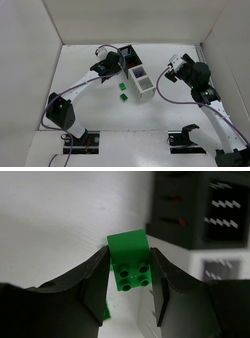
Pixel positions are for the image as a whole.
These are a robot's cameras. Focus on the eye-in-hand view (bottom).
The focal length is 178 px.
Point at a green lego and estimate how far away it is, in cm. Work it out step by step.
Position in the image: (129, 261)
Endpoints: (125, 232), (134, 287)
Apparent size = sqrt((134 - 125)^2 + (287 - 232)^2) = 56 px
True size: about 4.7 cm
Depth = focal length * true size / apparent size = 178 * 4.7 / 56 = 14.9 cm
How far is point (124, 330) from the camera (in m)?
0.346
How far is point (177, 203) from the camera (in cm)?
23.2
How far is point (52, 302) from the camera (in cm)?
5.0
